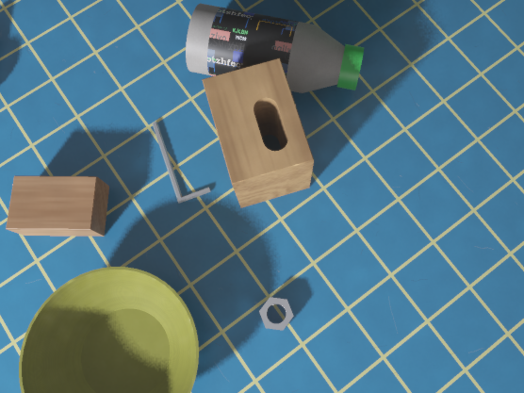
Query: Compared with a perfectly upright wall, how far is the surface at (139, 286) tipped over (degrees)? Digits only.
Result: 36
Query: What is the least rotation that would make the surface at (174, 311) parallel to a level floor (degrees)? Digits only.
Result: 53
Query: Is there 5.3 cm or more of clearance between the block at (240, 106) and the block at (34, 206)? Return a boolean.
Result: True
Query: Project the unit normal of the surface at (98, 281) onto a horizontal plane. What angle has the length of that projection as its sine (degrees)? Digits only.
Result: 62
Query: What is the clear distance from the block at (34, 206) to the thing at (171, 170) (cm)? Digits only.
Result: 4.1
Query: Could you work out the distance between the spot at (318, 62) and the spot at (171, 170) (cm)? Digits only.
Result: 12.6
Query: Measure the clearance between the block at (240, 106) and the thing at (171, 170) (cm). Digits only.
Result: 1.7
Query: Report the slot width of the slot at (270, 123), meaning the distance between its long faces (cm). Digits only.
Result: 1.5
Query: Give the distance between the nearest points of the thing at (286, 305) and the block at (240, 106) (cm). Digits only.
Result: 6.4
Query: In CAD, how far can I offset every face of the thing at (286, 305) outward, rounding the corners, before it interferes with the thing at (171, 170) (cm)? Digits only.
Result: 8.3
